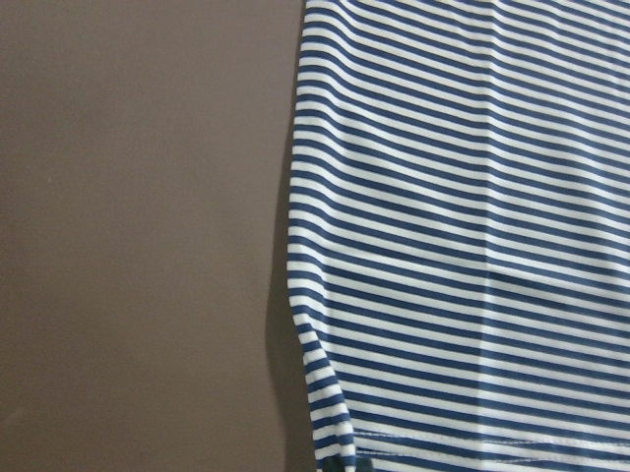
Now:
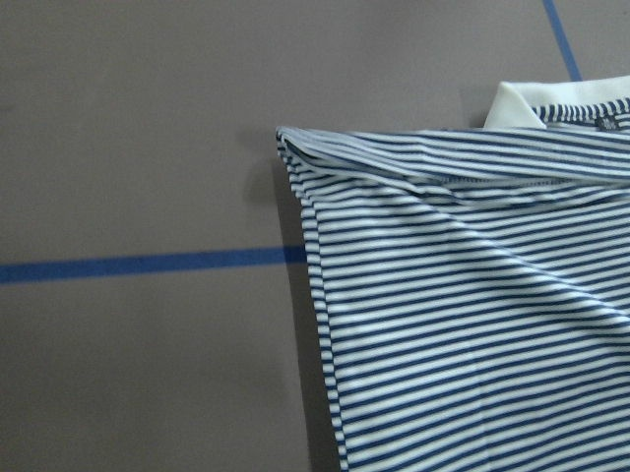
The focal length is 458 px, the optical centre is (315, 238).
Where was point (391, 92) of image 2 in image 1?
out of view
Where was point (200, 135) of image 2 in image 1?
out of view
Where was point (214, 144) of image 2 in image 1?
out of view
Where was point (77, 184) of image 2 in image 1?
out of view
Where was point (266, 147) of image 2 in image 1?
out of view
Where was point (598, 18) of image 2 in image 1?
out of view
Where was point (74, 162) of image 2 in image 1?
out of view
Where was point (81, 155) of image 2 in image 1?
out of view
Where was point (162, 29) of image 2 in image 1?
out of view
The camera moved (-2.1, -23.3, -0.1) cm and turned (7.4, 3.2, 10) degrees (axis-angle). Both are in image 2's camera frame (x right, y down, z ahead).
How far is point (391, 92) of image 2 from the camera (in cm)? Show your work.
Match in image 1: out of view, so can't triangulate
Depth by eye ~ 29.8 cm
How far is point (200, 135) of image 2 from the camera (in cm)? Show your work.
Match in image 1: out of view, so can't triangulate
Depth by eye ~ 26.1 cm
